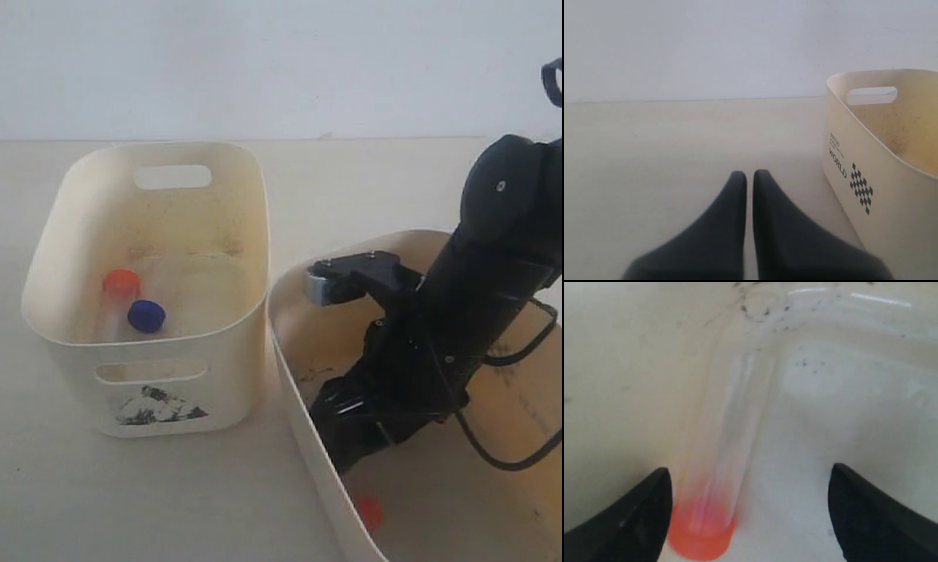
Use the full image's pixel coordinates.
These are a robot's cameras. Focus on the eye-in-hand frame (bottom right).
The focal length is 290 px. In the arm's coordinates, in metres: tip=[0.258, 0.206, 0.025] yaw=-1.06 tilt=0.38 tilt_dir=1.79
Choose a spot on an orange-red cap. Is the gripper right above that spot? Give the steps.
Orange-red cap: pixel (702, 532)
Spot straight below the gripper: (764, 466)
Error right in the image ≈ -0.022 m
Error up in the image ≈ -0.029 m
Image right, in the arm's axes = (cos(yaw), sin(yaw)) = (cos(-1.06), sin(-1.06)) = (0.489, -0.872)
Image up, in the arm's axes = (-sin(yaw), cos(yaw)) = (0.872, 0.489)
Move = error right × image right + error up × image up = -0.022 × (0.489, -0.872) + (-0.029) × (0.872, 0.489) = (-0.036, 0.005) m
New position = tip + move = (0.258, 0.206) + (-0.036, 0.005) = (0.222, 0.211) m
Length of the move = √((-0.036)² + 0.005²) = 0.036 m
Lined up (within 0.02 m)? 0.036 ≥ 0.02, so no
